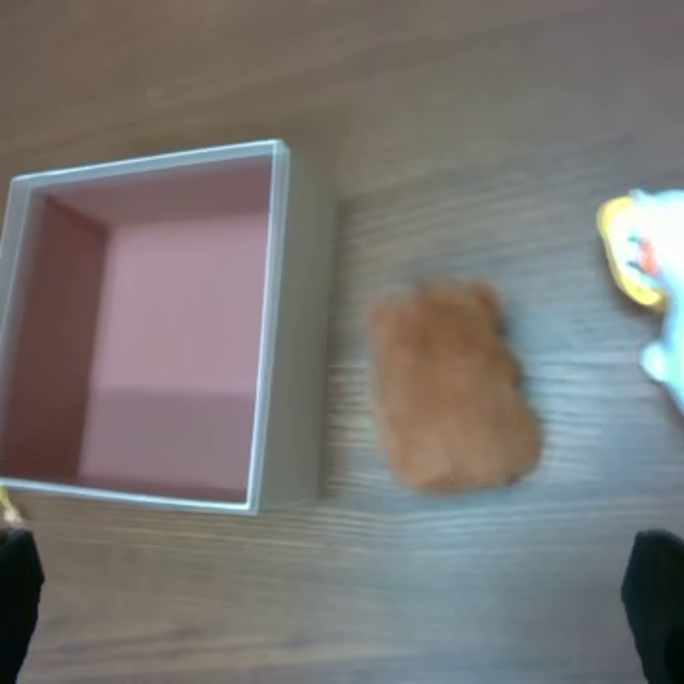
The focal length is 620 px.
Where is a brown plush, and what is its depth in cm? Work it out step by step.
Position in the image: (456, 418)
Edge pixels: (426, 285), (474, 486)
Apparent span = √((474 − 426)² + (486 − 285)²) = 207 px
Real span ≈ 9.9 cm
Depth = focal length × real span ÷ apparent span = 620 × 9.9 ÷ 207 = 29.7 cm
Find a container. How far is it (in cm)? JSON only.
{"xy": [149, 401], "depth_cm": 43.0}
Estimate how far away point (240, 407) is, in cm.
40.5
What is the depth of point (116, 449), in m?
0.433
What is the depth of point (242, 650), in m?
0.371
